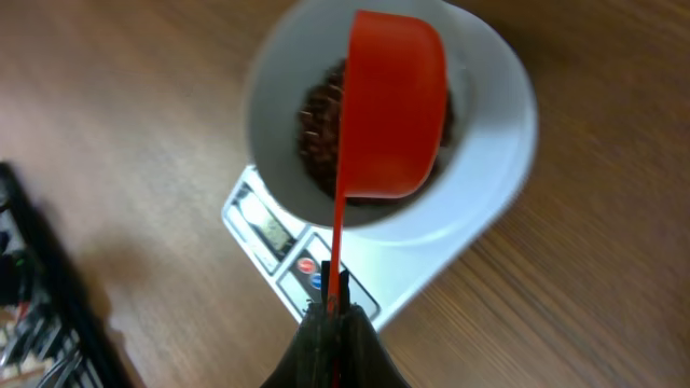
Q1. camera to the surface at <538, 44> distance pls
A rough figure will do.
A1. 21 cm

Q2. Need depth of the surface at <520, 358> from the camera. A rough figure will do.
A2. 20 cm

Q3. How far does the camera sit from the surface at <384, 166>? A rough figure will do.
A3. 9 cm

